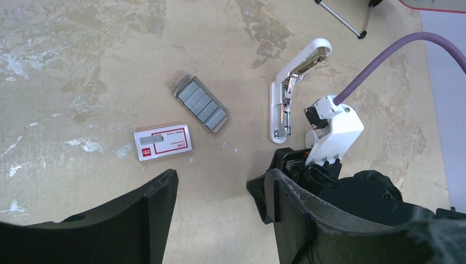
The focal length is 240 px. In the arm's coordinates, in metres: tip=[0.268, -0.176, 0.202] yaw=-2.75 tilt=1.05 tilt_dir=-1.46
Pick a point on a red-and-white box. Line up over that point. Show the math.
Red-and-white box: pixel (164, 141)
Spot straight below the gripper: (168, 173)
Error right in the picture ≈ -0.011 m
Error up in the picture ≈ 0.040 m
Picture right, in the arm's axes = (cos(yaw), sin(yaw)) = (cos(-2.75), sin(-2.75)) = (-0.924, -0.382)
Picture up, in the arm's axes = (-sin(yaw), cos(yaw)) = (0.382, -0.924)
Move = error right · picture right + error up · picture up = -0.011 · (-0.924, -0.382) + 0.040 · (0.382, -0.924) = (0.025, -0.033) m
Target = tip + move = (0.268, -0.176) + (0.025, -0.033) = (0.293, -0.209) m
Distance to move = √(0.025² + (-0.033)²) = 0.041 m
Already lined up (within 0.02 m)? 0.041 ≥ 0.02, so no
